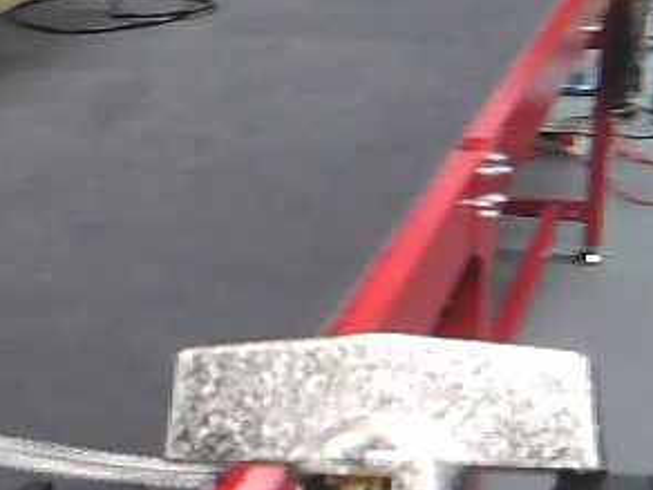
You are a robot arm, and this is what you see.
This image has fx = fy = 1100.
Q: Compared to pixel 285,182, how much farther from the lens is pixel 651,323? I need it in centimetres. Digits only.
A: 118.4
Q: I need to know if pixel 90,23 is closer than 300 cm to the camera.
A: yep
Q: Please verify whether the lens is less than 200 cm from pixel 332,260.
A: yep
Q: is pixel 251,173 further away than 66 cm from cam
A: yep
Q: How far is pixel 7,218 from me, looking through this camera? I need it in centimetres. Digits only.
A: 105.9
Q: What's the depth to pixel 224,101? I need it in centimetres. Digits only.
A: 137.4
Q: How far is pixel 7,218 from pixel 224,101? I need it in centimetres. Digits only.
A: 39.3
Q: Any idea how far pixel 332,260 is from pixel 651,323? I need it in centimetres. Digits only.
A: 151.7
